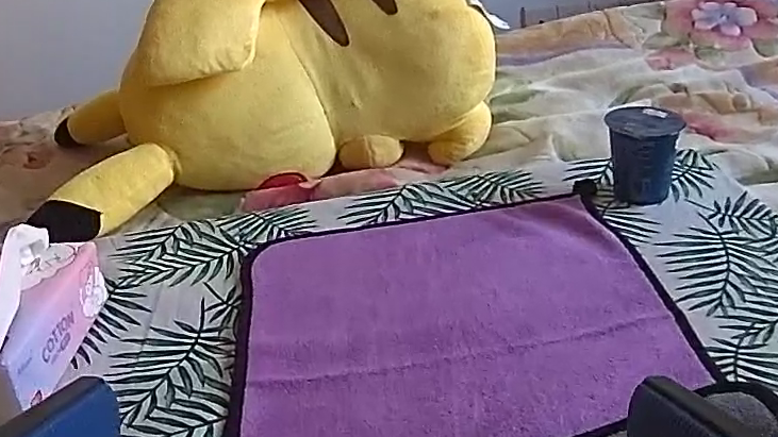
Operator: If pixel rows were numbered from the bottom of the photo upward, which of the yellow plush toy or the dark blue cup would sit on a lower-numbered row?
Robot: the dark blue cup
Operator: The arm must reach the dark blue cup, starting from the yellow plush toy; which direction across the image is that, left or right?
Robot: right
Operator: In a left-right flipped copy of this picture, which side would the dark blue cup be on relative to the yellow plush toy, left or right?
Robot: left
Operator: Scanning this photo from bottom to top, which of the dark blue cup or the yellow plush toy do you reach last?
Robot: the yellow plush toy
